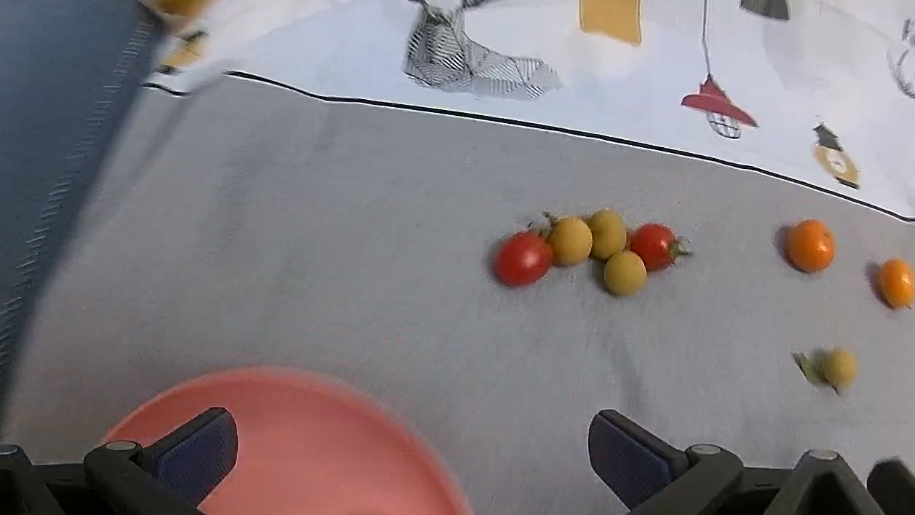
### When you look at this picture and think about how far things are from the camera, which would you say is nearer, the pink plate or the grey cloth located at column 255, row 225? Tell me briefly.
The pink plate is the nearer one.

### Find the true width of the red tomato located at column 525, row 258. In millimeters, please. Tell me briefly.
Around 35 millimeters across.

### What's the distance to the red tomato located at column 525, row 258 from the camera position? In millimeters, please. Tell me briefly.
Maybe 306 millimeters.

